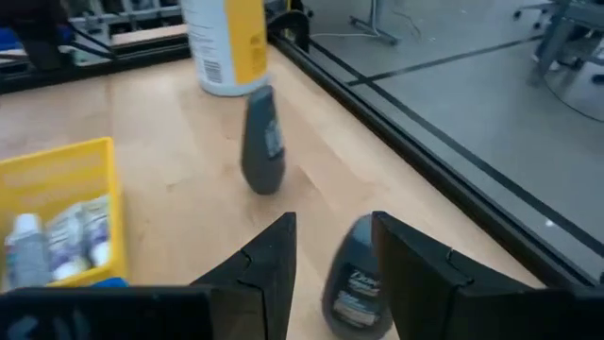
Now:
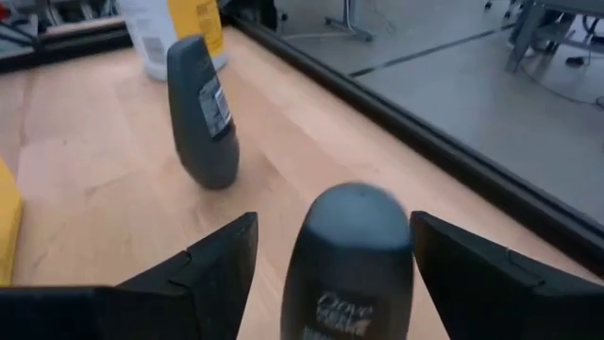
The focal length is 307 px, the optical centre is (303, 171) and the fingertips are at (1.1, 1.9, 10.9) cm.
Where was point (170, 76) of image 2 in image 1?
[248, 116]
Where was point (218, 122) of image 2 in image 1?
[275, 147]
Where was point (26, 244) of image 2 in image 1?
[130, 225]
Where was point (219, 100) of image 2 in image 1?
[277, 132]
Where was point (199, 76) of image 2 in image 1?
[267, 117]
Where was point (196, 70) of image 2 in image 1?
[266, 113]
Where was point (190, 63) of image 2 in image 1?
[262, 108]
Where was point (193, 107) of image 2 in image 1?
[260, 136]
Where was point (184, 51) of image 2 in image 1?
[259, 100]
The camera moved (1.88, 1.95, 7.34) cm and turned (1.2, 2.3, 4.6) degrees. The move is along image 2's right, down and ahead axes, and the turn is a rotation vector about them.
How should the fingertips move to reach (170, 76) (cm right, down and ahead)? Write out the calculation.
Match in image 1: (248, 116)
Lens distortion: small
With the camera's turn undone = (248, 116) rotated by (-1.2, -2.3, -4.6) degrees = (231, 127)
Disparity in x = 231 - 170 = 61 px
Pixels from centre = 231 - 303 = -72 px
Depth = (focal length · move right - pixels from centre · move ahead) / disparity = (307 · 1.88 - (-72) · 7.34) / 61 = (577.16 - (-528.48)) / 61 = 1105.64 / 61 = 18.1 cm
Right of the camera = (x - centre x) · depth / focal length = (170 - 303) · 18.1 / 307 = -7.8 cm
Down from the camera = (y - centre y) · depth / focal length = (76 - 171) · 18.1 / 307 = -5.6 cm
Offset = (right, down, depth) - fingertips = (-7.8, -5.6, 18.1) - (1.1, 1.9, 10.9) = (-8.9, -7.5, 7.2) cm
Between the fingers? no
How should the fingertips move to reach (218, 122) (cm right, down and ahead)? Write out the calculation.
Match in image 1: (275, 147)
Lens distortion: small
With the camera's turn undone = (275, 147) rotated by (-1.2, -2.3, -4.6) degrees = (261, 156)
Disparity in x = 261 - 218 = 43 px
Pixels from centre = 261 - 303 = -42 px
Depth = (focal length · move right - pixels from centre · move ahead) / disparity = (307 · 1.88 - (-42) · 7.34) / 43 = (577.16 - (-308.28)) / 43 = 885.44 / 43 = 20.6 cm
Right of the camera = (x - centre x) · depth / focal length = (218 - 303) · 20.6 / 307 = -5.7 cm
Down from the camera = (y - centre y) · depth / focal length = (122 - 171) · 20.6 / 307 = -3.3 cm
Offset = (right, down, depth) - fingertips = (-5.7, -3.3, 20.6) - (1.1, 1.9, 10.9) = (-6.8, -5.2, 9.7) cm
Between the fingers? no
